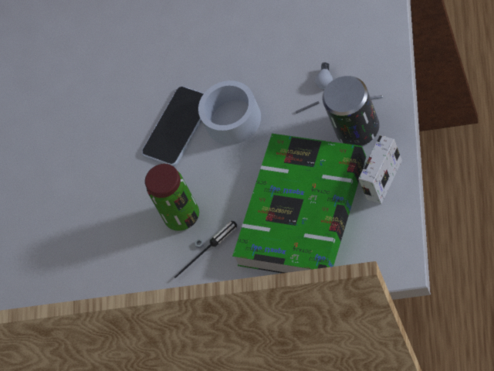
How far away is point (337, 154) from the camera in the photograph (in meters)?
3.73

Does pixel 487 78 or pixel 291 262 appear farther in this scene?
pixel 487 78

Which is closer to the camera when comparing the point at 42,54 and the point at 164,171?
the point at 164,171

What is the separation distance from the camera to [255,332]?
3174 millimetres

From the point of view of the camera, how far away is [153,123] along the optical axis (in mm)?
3885

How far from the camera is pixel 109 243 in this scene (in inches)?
149.28

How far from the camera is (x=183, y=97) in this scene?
388.5cm

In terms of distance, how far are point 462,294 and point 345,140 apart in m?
0.88

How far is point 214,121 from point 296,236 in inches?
11.57

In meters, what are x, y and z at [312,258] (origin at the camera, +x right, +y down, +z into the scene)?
(0.103, 0.115, 3.647)

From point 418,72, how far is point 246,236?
962mm

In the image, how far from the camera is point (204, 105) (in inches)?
150.50

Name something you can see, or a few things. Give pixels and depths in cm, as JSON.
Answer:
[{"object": "can", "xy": [350, 110], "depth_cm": 367.4}]

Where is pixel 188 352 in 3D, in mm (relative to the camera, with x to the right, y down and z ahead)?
(-81, 232, 3222)

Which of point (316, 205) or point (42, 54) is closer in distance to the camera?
point (316, 205)

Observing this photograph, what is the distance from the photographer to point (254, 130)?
382.2cm

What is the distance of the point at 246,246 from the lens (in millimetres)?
3686

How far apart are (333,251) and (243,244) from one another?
0.477 ft
